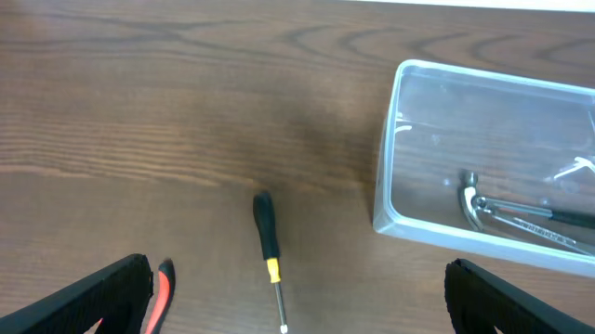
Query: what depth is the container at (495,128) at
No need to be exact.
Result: approximately 0.40 metres
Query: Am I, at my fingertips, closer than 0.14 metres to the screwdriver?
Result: no
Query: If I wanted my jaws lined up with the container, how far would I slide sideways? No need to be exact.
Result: right 0.26 metres
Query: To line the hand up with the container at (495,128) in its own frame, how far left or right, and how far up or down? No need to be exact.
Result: right 0.26 metres, down 0.06 metres
